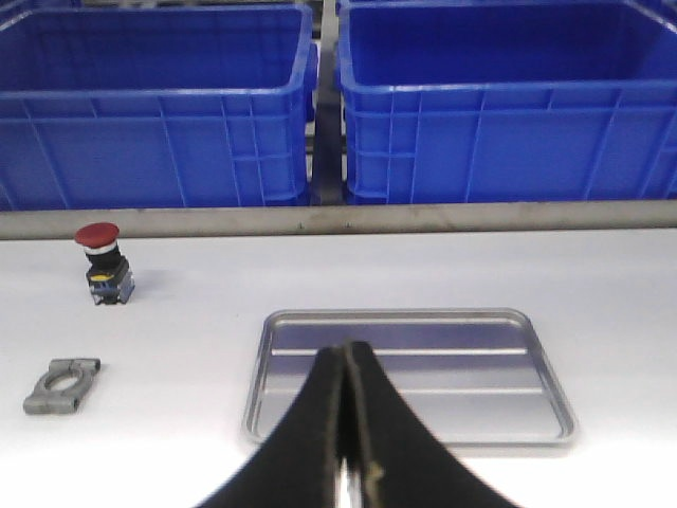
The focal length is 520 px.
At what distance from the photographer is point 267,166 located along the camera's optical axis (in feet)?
1.922

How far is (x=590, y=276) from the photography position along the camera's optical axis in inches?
20.97

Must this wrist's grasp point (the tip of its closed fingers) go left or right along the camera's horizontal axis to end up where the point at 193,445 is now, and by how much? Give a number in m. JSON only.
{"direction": "left", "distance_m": 0.104}

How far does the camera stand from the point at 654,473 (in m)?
0.342

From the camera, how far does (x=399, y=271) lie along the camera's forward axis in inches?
21.67

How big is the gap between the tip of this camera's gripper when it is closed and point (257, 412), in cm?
29.6

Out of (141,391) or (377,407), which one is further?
(141,391)

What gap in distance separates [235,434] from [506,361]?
8.76 inches

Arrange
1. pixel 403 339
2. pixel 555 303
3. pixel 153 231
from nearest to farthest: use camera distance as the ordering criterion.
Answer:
pixel 403 339 < pixel 555 303 < pixel 153 231

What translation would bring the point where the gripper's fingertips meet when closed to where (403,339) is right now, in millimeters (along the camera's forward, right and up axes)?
(340, 57, -53)

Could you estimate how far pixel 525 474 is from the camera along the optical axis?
1.132 feet

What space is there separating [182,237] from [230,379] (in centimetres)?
25.5

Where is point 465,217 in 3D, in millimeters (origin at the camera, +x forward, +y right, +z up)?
(615, 154, 29)

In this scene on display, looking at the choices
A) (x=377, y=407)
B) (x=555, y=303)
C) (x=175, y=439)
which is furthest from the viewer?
(x=555, y=303)

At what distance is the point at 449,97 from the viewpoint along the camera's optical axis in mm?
530

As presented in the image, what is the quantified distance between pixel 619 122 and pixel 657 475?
0.355m

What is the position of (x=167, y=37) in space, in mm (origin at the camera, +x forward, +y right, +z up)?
(791, -252, 308)

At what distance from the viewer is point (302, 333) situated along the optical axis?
1.525 feet

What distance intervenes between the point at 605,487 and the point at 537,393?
7.9 centimetres

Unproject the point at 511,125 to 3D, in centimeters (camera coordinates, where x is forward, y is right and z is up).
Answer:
(55.1, 18.5, 12.2)

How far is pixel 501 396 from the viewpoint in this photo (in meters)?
0.400

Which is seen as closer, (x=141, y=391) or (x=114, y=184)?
(x=141, y=391)

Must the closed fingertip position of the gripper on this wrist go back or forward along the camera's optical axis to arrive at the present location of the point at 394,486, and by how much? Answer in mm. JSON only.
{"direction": "back", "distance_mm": 52}

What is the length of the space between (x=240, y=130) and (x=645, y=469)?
45.8 cm

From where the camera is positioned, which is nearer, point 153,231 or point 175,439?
point 175,439

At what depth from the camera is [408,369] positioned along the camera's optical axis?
1.395 ft

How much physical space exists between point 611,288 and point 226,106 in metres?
0.425
